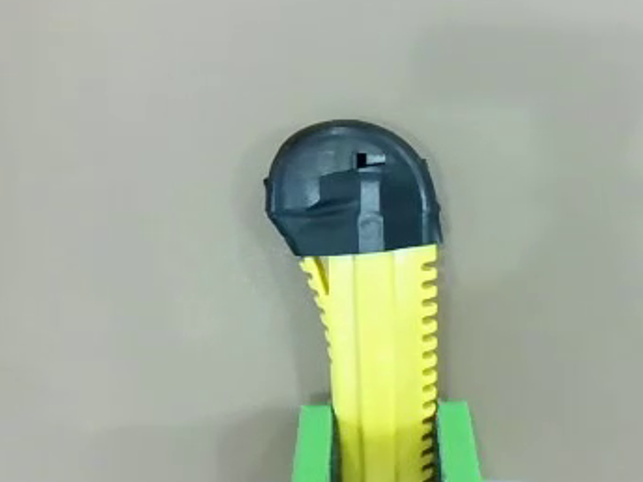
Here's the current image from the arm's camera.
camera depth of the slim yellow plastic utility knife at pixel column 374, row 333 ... 14.5 cm
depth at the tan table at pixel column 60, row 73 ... 15.9 cm
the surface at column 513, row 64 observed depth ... 14.7 cm
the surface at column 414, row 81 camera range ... 15.0 cm
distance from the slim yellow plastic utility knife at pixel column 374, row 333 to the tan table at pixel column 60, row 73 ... 10.0 cm
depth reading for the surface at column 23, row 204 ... 16.4 cm
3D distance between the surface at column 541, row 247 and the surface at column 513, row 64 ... 4.3 cm
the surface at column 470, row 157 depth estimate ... 15.1 cm
